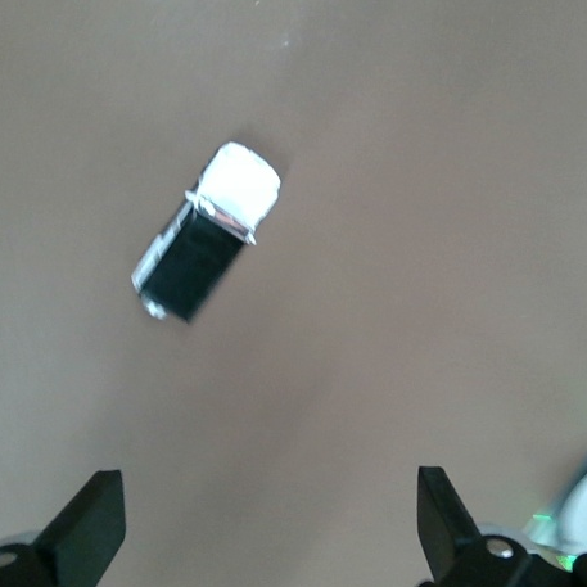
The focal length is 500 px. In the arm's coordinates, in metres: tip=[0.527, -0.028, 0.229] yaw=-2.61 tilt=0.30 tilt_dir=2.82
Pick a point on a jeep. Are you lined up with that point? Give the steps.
Jeep: at (207, 230)
Spot straight below the gripper: (230, 279)
Offset right in the image: about -0.014 m
Offset up in the image: about 0.045 m
Image right, in the arm's axes = (cos(yaw), sin(yaw)) = (cos(-2.61), sin(-2.61)) = (-0.862, -0.507)
Image up, in the arm's axes = (-sin(yaw), cos(yaw)) = (0.507, -0.862)
Move = offset right * image right + offset up * image up = -0.014 * (-0.862, -0.507) + 0.045 * (0.507, -0.862) = (0.035, -0.032) m
Goal = tip + move = (0.527, -0.028) + (0.035, -0.032) = (0.562, -0.060) m
Distance to move = sqrt(0.035^2 + (-0.032)^2) = 0.047 m
Lined up (within 0.02 m)? 0.047 >= 0.02, so no
